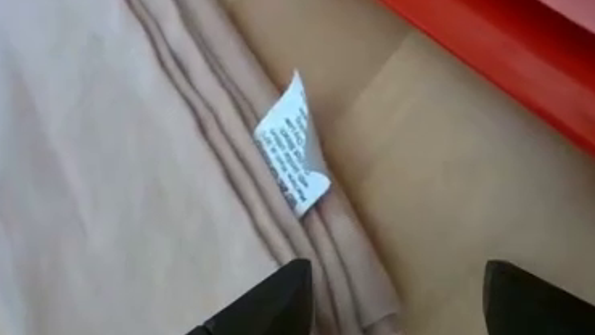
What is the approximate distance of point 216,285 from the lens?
13.8 centimetres

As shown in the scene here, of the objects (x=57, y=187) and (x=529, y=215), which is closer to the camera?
(x=529, y=215)

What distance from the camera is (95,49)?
170 mm

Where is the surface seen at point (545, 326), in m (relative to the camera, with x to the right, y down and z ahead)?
(0.037, 0.024, 0.074)

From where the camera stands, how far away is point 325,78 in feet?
0.455

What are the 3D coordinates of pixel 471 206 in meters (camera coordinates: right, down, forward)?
(0.041, 0.009, 0.118)

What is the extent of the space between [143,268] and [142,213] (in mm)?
16

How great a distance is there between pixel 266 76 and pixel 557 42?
7.6 centimetres

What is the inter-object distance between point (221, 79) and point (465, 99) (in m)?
0.066

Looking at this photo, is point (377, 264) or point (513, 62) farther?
point (377, 264)

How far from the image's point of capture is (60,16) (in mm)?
179

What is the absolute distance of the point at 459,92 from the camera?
122mm

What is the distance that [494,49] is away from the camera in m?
0.096

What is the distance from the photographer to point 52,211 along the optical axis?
0.565 ft

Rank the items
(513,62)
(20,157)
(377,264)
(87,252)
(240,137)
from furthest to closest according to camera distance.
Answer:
(20,157) → (87,252) → (240,137) → (377,264) → (513,62)

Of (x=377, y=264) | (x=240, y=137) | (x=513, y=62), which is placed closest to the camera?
(x=513, y=62)

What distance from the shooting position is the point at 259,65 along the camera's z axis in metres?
0.146

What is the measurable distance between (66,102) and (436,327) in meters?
0.135

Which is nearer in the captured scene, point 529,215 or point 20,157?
point 529,215

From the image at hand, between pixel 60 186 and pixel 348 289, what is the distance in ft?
0.343

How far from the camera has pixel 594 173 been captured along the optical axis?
10.5cm

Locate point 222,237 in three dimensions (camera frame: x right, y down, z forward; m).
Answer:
(-0.020, 0.019, 0.139)
